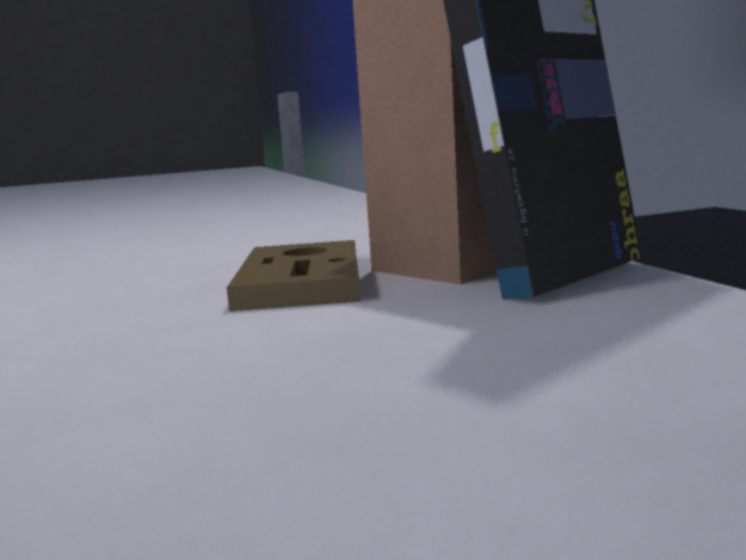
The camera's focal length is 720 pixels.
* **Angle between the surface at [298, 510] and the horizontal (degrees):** 0°
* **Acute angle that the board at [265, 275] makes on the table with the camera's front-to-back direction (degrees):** 2°
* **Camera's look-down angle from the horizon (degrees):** 13°
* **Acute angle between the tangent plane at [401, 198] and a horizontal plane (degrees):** 90°
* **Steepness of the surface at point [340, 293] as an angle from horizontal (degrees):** 90°
